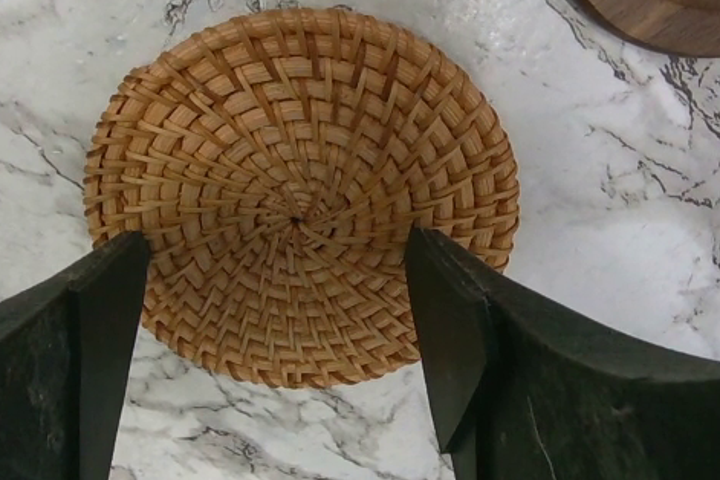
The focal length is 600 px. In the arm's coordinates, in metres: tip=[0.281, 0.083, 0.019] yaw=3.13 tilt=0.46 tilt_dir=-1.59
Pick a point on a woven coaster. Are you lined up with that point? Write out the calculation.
Woven coaster: at (275, 155)
Where the gripper would land: (276, 238)
Error right in the picture ~ 0.001 m
Error up in the picture ~ 0.022 m
Picture right, in the arm's axes = (cos(yaw), sin(yaw)) = (cos(3.13), sin(3.13)) = (-1.000, 0.012)
Picture up, in the arm's axes = (-sin(yaw), cos(yaw)) = (-0.012, -1.000)
Move = error right * picture right + error up * picture up = 0.001 * (-1.000, 0.012) + 0.022 * (-0.012, -1.000) = (-0.001, -0.022) m
Goal = tip + move = (0.281, 0.083) + (-0.001, -0.022) = (0.280, 0.061) m
Length of the move = sqrt((-0.001)**2 + (-0.022)**2) = 0.022 m
Lined up (within 0.02 m)? 0.022 >= 0.02, so no
